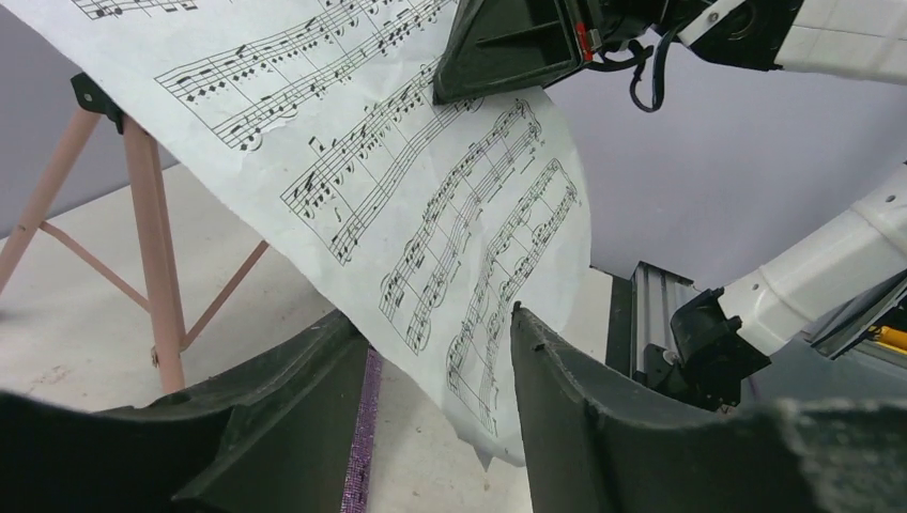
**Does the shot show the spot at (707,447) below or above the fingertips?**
below

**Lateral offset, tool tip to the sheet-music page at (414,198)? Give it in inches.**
left 0.4 in

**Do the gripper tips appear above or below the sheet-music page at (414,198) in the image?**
below

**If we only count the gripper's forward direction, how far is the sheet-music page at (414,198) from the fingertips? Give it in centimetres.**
5.6 cm

